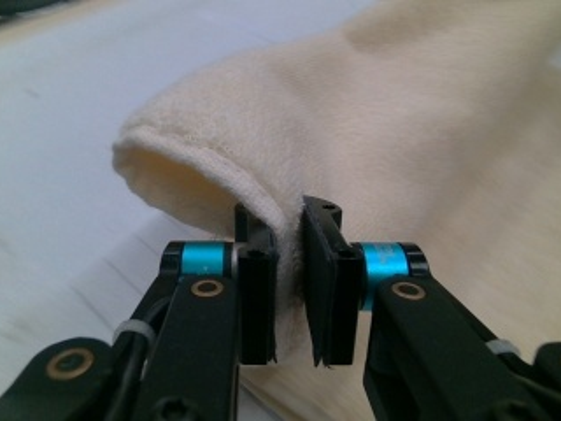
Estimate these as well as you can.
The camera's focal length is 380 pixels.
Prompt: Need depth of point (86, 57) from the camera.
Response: It's roughly 31.1 centimetres from the lens.

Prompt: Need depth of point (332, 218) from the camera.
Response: It's roughly 9.7 centimetres from the lens.

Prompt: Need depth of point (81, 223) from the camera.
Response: It's roughly 19.6 centimetres from the lens.

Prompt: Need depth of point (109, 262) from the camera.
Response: It's roughly 18.2 centimetres from the lens.

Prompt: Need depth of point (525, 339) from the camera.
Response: It's roughly 17.6 centimetres from the lens.

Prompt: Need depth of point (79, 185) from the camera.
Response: It's roughly 21.4 centimetres from the lens.

